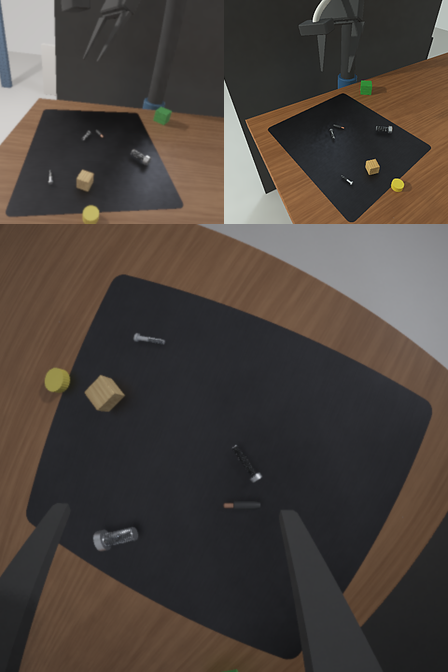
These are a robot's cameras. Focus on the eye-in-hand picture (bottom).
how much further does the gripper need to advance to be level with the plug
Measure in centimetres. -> 15.9 cm
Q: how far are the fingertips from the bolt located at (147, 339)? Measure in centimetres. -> 28.0 cm
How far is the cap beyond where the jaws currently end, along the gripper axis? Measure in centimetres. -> 26.3 cm
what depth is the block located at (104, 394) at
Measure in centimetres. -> 32.8 cm
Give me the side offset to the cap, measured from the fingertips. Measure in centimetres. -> 17.0 cm left
